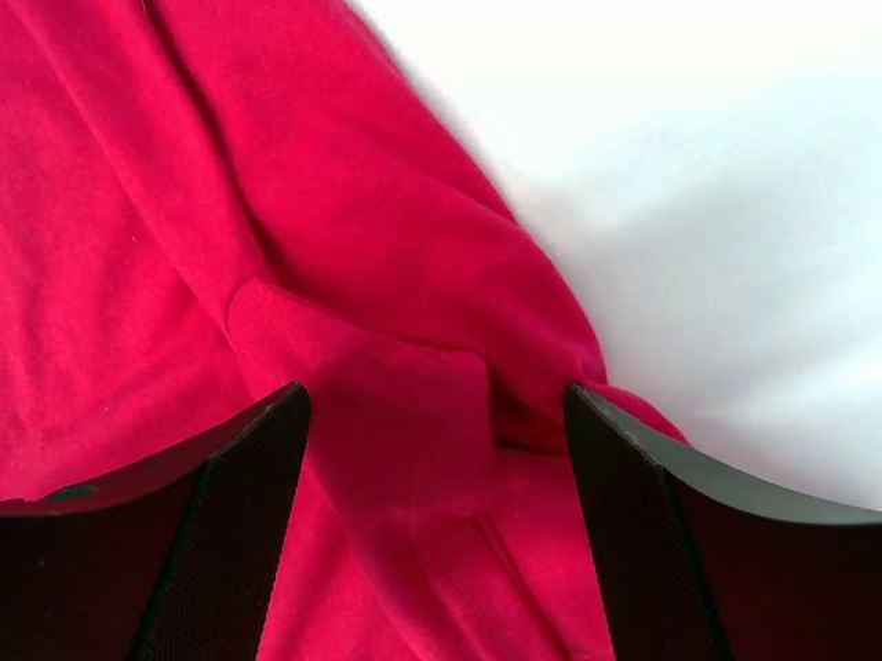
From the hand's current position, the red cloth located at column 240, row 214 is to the left.
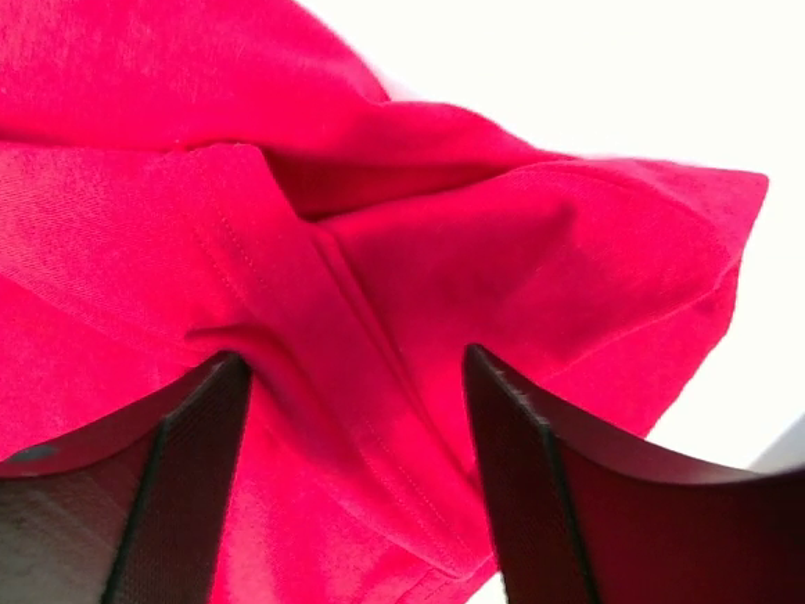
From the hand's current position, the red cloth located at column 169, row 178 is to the left.
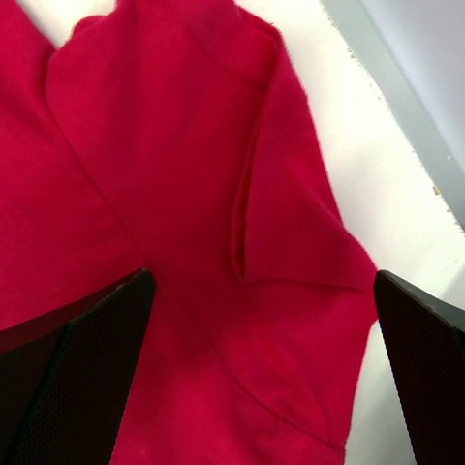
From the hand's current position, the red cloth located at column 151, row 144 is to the left.
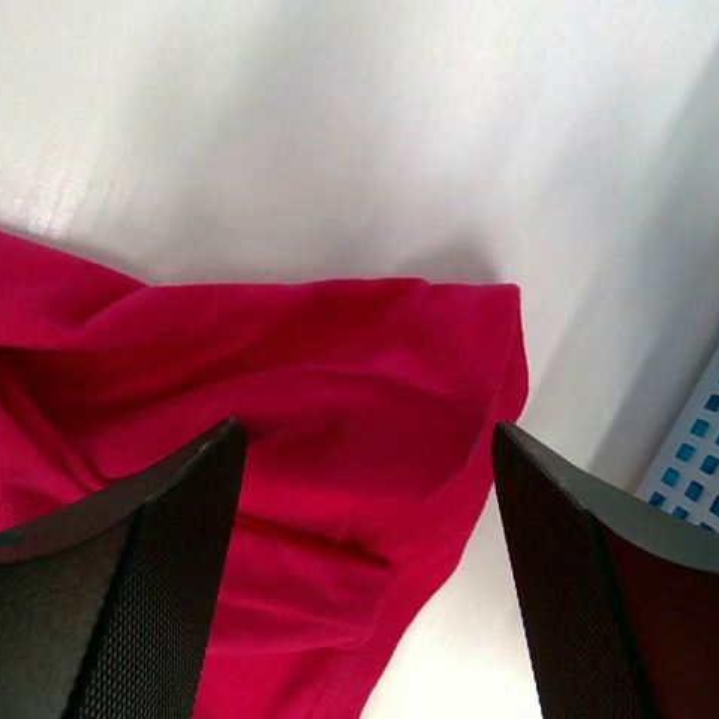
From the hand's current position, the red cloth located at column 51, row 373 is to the left.
